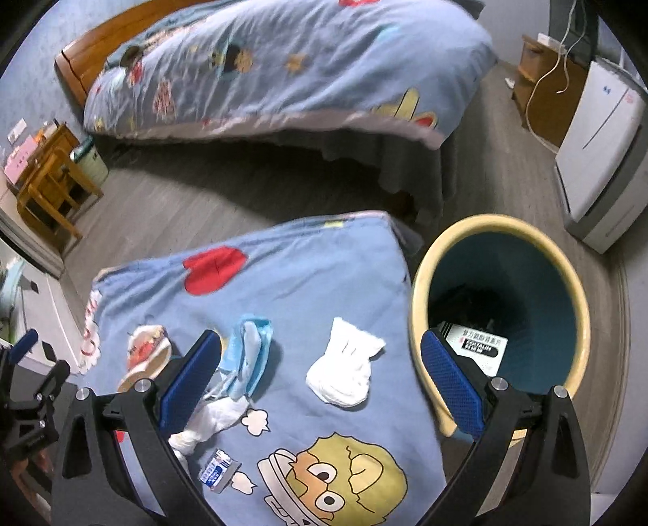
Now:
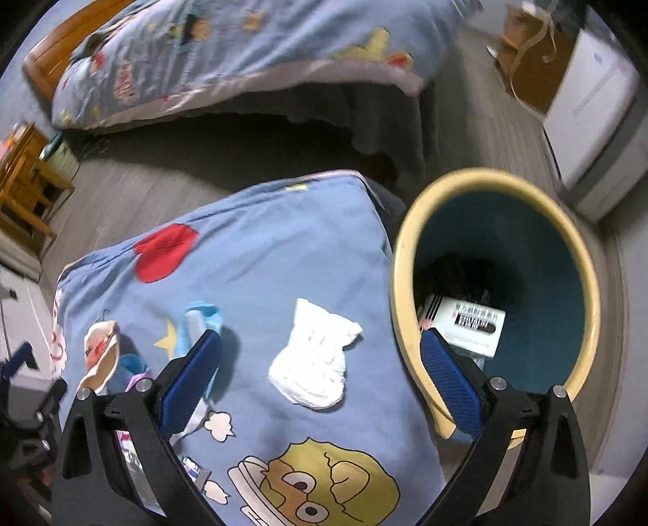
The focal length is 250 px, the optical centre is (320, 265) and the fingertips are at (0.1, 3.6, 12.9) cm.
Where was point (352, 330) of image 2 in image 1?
[377, 344]
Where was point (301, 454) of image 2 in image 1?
[326, 447]
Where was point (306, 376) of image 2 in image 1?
[338, 380]
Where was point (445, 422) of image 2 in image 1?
[448, 422]
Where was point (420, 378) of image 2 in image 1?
[428, 383]
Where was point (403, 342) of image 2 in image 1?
[416, 354]
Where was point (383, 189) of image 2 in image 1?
[405, 227]
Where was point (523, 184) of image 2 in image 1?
[528, 226]
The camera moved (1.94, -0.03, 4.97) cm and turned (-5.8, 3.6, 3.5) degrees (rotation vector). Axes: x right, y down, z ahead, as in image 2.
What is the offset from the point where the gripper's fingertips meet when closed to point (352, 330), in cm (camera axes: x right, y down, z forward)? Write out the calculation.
In image 1: (377, 344)
Lens distortion: too large to triangulate
Estimated depth ≈ 18.6 cm
Right of the camera ≈ 2.5 cm
Down from the camera ≈ 5.0 cm
From the fingertips = (right, down, depth) − fingertips = (2.5, 5.0, 18.6) − (0.1, 3.6, 12.9) = (2.4, 1.4, 5.7) cm
Would closing now pinch that exact spot? no
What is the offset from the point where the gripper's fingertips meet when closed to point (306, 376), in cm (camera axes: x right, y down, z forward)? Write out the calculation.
In image 1: (338, 380)
Lens distortion: too large to triangulate
Estimated depth ≈ 17.2 cm
Right of the camera ≈ -1.0 cm
Down from the camera ≈ 8.3 cm
From the fingertips = (right, down, depth) − fingertips = (-1.0, 8.3, 17.2) − (0.1, 3.6, 12.9) = (-1.1, 4.7, 4.3) cm
Would closing now pinch that exact spot? no
